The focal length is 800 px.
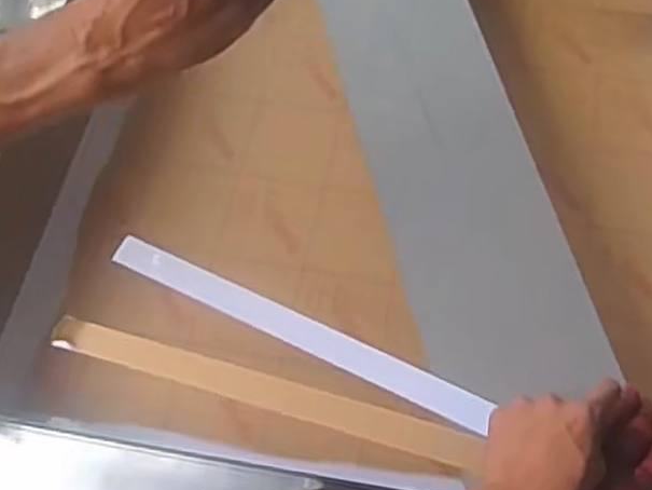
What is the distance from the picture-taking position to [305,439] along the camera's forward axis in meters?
0.828

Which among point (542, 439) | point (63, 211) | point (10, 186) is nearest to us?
point (542, 439)

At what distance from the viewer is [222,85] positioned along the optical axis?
3.116 ft

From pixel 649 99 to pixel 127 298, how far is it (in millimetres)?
630

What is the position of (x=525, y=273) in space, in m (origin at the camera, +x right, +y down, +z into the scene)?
(0.177, 0.023, 0.695)

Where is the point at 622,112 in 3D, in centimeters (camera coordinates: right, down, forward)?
(35.0, -15.6, 89.9)

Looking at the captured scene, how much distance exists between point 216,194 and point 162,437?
263mm

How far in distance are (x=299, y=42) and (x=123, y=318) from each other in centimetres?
37.2

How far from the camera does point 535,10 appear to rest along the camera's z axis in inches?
38.28

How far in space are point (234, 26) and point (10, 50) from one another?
0.122 meters

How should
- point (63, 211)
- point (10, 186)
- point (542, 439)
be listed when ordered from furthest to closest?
point (63, 211) → point (10, 186) → point (542, 439)

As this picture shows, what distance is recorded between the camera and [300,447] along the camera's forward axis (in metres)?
0.829

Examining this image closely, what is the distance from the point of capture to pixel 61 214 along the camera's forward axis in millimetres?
903

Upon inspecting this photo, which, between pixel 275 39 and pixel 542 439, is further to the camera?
pixel 275 39

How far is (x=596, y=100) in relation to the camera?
91.0 cm

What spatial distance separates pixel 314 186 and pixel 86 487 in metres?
0.374

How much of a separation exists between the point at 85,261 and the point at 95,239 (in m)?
0.027

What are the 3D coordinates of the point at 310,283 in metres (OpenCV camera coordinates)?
(-0.012, 0.037, 0.874)

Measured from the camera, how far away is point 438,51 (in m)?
0.778

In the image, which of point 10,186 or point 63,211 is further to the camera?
point 63,211

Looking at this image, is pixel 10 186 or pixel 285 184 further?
pixel 285 184

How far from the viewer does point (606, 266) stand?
833mm

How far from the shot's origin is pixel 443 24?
0.786 meters
